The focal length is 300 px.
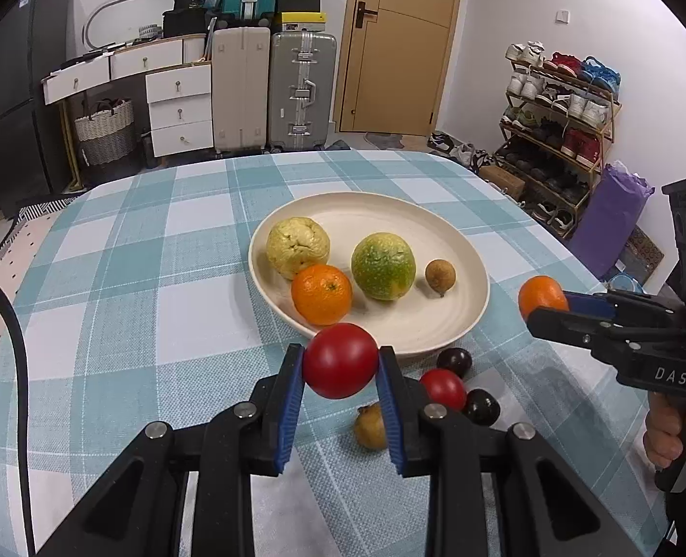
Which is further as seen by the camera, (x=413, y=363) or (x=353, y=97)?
(x=353, y=97)

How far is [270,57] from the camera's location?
1.258 meters

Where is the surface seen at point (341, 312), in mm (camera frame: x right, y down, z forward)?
(-1, 24, 212)

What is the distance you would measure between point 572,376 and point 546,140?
178.1cm

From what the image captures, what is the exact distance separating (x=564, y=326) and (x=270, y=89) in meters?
1.733

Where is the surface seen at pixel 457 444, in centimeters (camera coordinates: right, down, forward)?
(2.9, 4.3, 6.4)

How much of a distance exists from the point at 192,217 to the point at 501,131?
6.855 ft

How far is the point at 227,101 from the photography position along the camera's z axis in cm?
137.2

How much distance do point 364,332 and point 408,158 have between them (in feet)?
1.737

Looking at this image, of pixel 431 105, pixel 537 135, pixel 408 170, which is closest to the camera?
pixel 408 170

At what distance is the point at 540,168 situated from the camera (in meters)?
1.496

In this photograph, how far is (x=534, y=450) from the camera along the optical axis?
0.056 meters

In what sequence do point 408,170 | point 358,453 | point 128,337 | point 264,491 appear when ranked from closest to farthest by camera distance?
1. point 264,491
2. point 358,453
3. point 128,337
4. point 408,170

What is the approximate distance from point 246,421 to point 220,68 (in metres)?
1.762

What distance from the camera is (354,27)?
1643 millimetres

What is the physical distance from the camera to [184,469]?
62 millimetres

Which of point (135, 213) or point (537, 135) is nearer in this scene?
point (135, 213)

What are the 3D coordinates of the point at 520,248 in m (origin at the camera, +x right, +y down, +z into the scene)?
(0.250, -0.042, 0.364)

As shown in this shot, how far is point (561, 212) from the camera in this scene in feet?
4.718

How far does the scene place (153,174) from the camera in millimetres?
415

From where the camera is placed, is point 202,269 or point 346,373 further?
point 202,269

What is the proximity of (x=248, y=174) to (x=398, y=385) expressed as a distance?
1.375ft

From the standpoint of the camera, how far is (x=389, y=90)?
2.106 metres
